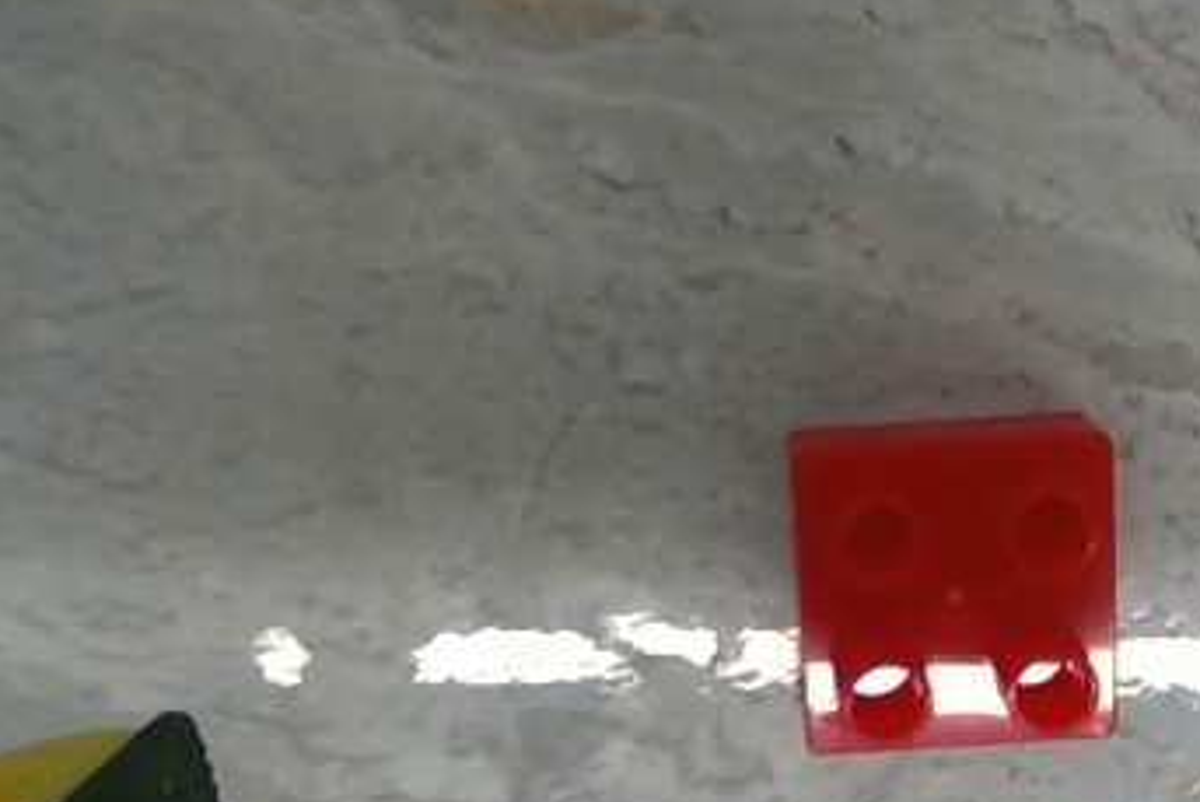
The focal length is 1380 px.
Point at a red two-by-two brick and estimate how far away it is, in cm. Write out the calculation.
Location: (953, 579)
Edges: (951, 422), (967, 744)
Apparent span = sqrt((967 - 951)^2 + (744 - 422)^2) = 322 px
True span ≈ 3.2 cm
Depth = focal length * true span / apparent span = 1380 * 3.2 / 322 = 13.7 cm
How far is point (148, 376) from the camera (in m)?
0.141
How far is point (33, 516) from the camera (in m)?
0.143
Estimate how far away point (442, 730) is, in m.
0.147
